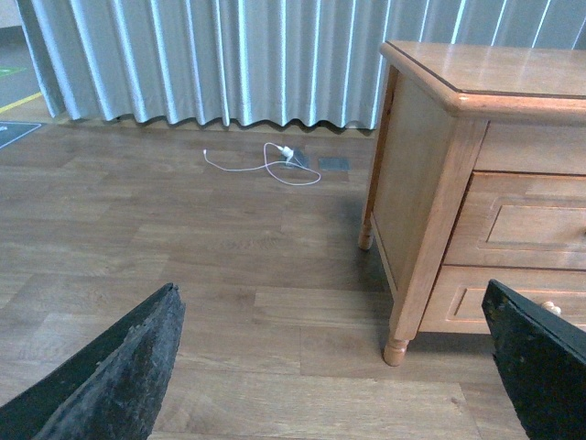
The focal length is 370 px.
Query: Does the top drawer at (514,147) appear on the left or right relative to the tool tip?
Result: right
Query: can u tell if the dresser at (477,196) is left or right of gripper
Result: right
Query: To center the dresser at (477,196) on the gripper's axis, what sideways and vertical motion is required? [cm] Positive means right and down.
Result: [22.5, 13.2]
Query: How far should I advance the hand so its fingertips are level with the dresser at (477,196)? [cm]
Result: 33.8
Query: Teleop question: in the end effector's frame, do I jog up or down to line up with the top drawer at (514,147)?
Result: down
